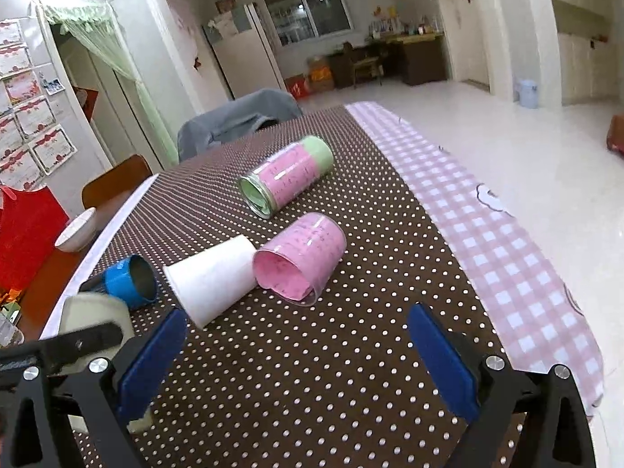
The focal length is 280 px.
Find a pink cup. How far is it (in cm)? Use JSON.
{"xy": [301, 268], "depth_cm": 21.4}
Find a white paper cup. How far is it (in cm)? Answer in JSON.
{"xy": [211, 280], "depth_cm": 24.2}
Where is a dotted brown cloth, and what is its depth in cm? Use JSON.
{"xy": [289, 414], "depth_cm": 16.9}
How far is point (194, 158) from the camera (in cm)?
77.8
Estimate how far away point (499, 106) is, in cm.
207.1
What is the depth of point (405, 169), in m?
0.370
